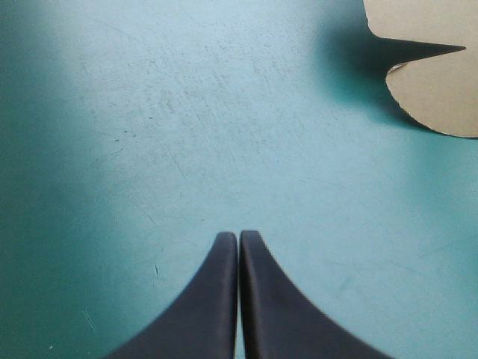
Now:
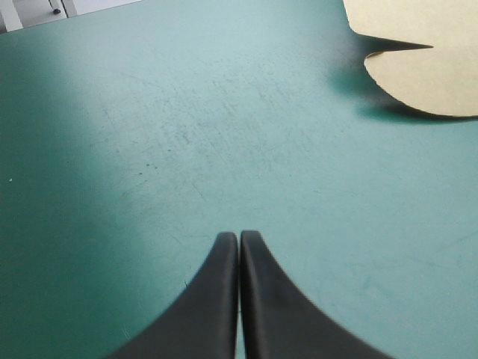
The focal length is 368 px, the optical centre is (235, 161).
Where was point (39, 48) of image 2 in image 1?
out of view
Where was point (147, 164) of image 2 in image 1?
[125, 131]
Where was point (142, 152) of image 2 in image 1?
[120, 116]
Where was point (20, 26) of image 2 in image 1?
out of view
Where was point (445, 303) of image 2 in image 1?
[421, 312]
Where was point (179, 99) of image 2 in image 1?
[167, 61]
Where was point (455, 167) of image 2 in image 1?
[446, 171]
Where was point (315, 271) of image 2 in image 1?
[293, 267]
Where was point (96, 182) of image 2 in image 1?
[67, 145]
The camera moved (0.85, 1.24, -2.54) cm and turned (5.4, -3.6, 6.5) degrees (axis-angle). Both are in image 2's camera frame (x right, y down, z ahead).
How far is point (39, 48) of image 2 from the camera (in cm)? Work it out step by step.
In image 1: out of view, so can't triangulate
Depth by eye ≈ 56.4 cm
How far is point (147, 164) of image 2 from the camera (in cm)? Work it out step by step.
In image 1: (125, 131)
Lens distortion: small
Corrected for the turn = (125, 131) rotated by (-5.4, 3.6, -6.5) degrees = (149, 177)
Parallax in y = 177 - 164 = 13 px
Pixels from centre = 177 - 161 = 16 px
Depth = (focal length * move down - pixels from centre * move ahead) / parallax = (368 * 1.24 - 16 * (-2.54)) / 13 = (456.32 - (-40.64)) / 13 = 496.96 / 13 = 38.2 cm
